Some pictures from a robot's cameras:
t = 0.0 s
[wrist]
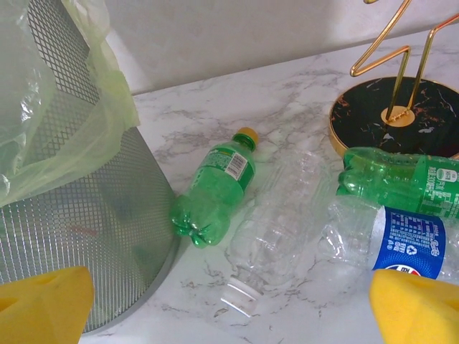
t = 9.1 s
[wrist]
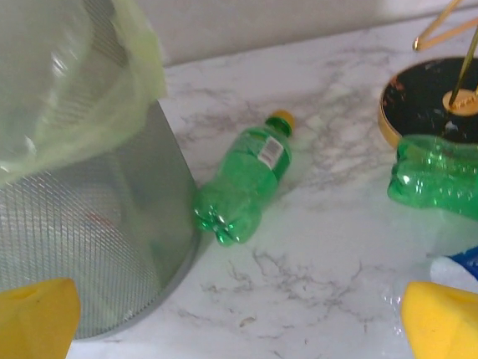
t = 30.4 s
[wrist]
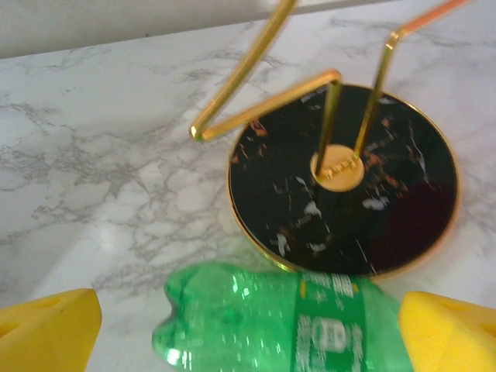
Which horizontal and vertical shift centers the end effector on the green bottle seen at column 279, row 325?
right by 1.4 cm, down by 4.3 cm
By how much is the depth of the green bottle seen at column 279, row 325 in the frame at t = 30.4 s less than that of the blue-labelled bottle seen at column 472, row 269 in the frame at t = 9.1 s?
6.1 cm
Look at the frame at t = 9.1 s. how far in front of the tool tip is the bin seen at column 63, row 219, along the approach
8.1 cm
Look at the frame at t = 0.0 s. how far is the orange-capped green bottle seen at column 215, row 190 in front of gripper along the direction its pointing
18.9 cm
